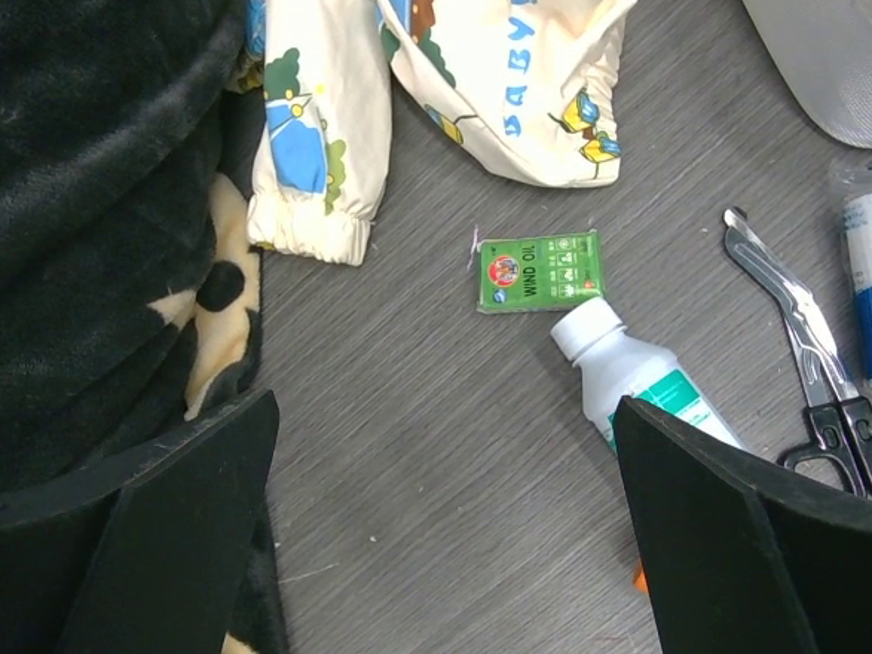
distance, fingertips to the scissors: 8 inches
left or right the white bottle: Right
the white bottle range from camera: 9 inches
